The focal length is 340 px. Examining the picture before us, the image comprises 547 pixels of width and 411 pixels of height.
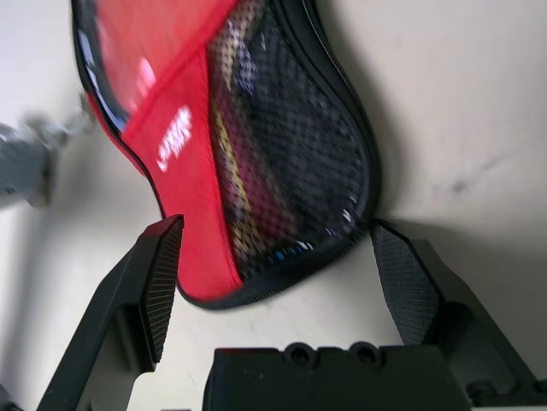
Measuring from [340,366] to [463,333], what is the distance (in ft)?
0.133

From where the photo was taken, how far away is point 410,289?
99mm

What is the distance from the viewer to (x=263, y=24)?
0.506ft

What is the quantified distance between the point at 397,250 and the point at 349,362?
0.057m

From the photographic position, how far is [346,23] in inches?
6.22

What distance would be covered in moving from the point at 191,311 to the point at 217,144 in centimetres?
11.5

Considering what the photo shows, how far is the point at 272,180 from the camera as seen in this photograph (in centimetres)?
16.6

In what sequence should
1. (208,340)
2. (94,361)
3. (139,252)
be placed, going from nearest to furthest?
(94,361), (139,252), (208,340)

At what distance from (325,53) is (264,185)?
6.6cm

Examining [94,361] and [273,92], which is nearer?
[94,361]

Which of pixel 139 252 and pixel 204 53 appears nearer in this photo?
pixel 139 252

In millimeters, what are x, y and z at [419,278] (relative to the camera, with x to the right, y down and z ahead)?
(42, 21, 94)

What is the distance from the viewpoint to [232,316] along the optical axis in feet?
0.663

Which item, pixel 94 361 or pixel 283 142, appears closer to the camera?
pixel 94 361

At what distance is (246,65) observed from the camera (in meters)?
0.166

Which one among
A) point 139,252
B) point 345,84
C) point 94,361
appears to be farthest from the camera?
point 345,84

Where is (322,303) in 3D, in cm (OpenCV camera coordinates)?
(2.7, 4.9, 16.7)

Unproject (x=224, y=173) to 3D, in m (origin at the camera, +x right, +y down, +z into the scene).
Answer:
(-0.024, -0.017, 0.179)

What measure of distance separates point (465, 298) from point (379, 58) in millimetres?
111

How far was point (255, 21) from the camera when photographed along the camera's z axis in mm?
157

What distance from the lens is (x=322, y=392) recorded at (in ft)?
0.184

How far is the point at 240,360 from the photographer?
0.062m

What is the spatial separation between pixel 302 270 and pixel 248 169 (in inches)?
2.25
